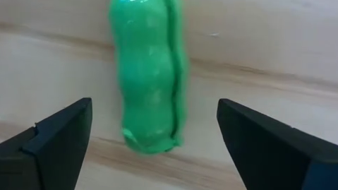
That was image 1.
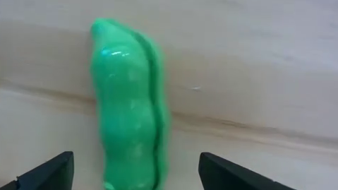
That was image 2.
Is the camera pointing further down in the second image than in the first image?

no

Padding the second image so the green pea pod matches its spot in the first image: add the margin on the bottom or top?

bottom

